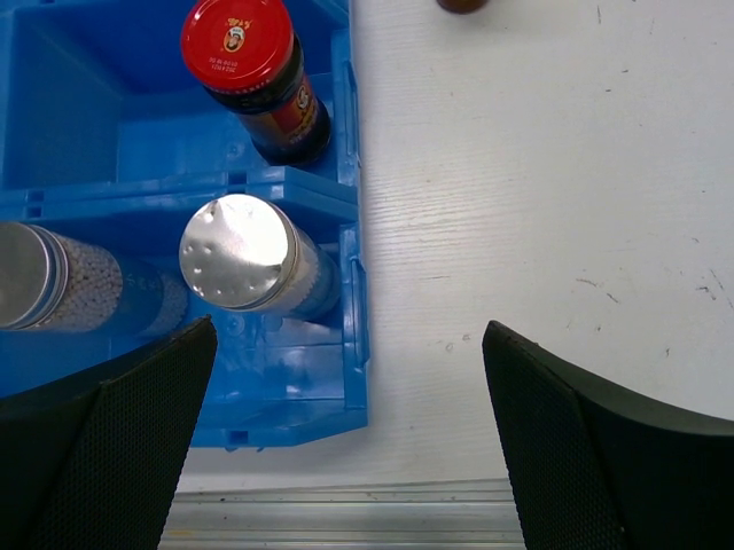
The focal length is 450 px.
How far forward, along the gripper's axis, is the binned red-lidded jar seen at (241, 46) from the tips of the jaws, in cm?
Approximately 18.1 cm.
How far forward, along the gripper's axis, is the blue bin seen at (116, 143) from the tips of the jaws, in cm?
Approximately 26.6 cm.
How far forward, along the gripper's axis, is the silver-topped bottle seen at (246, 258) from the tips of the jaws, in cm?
Approximately 6.5 cm.
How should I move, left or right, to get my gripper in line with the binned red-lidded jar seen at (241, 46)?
Looks like left.
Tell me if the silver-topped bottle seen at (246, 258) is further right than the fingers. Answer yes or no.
no
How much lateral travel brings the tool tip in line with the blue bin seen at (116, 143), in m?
It comes to 0.221 m to the left.
